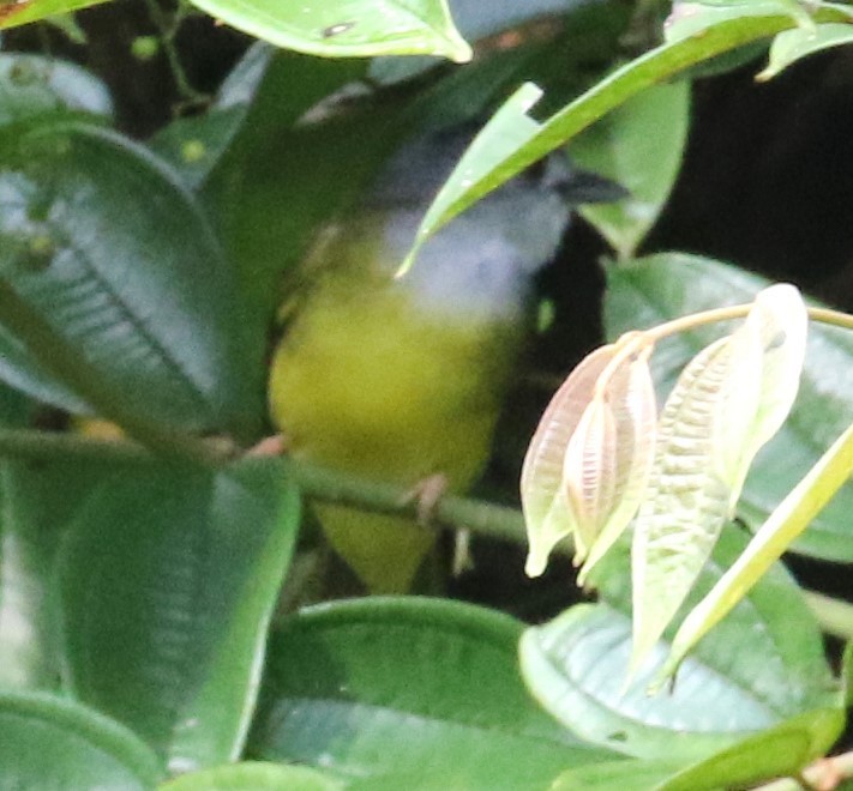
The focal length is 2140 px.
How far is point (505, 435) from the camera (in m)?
0.488
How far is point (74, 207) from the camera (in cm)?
37.4
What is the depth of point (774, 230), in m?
0.460
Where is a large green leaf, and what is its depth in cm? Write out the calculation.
Location: (407, 699)
Endpoints: (270, 670), (605, 753)
Span in the image = √((605 - 270)² + (753 - 670)²) = 345 px
Actual span ≈ 5.3 cm
Distance from the camera = focal length × actual span / span in the image = 2140 × 5.3 / 345 = 32.9 cm
